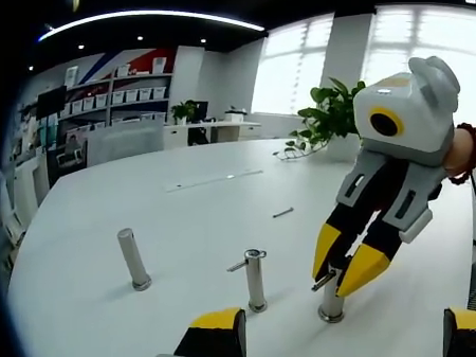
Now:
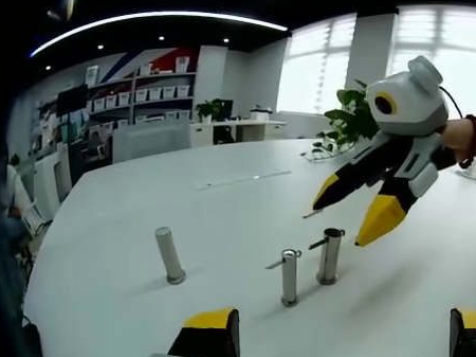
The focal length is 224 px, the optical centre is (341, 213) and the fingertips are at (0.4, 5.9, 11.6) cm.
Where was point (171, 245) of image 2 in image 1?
[134, 248]
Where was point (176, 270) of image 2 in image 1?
[140, 275]
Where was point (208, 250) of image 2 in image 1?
[174, 253]
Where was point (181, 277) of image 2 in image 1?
[146, 282]
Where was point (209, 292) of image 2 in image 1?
[176, 298]
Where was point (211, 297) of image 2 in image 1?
[177, 303]
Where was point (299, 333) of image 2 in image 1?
[270, 340]
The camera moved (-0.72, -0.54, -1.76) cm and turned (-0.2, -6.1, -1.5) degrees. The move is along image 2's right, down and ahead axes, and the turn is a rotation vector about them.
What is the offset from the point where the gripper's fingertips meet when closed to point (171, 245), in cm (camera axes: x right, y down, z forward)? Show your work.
Match in image 1: (134, 248)
Lens distortion: too large to triangulate
Depth ≈ 18.7 cm
Right of the camera ≈ -18.2 cm
Down from the camera ≈ 3.4 cm
From the fingertips = (right, down, depth) - fingertips = (-18.2, 3.4, 18.7) - (0.4, 5.9, 11.6) = (-18.6, -2.5, 7.1) cm
Would closing now pinch that exact spot? no
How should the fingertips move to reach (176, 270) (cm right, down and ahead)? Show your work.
Match in image 1: (140, 275)
Lens distortion: too large to triangulate
Depth ≈ 19.5 cm
Right of the camera ≈ -18.6 cm
Down from the camera ≈ 6.4 cm
From the fingertips = (right, down, depth) - fingertips = (-18.6, 6.4, 19.5) - (0.4, 5.9, 11.6) = (-19.0, 0.5, 7.9) cm
Would closing now pinch that exact spot? no
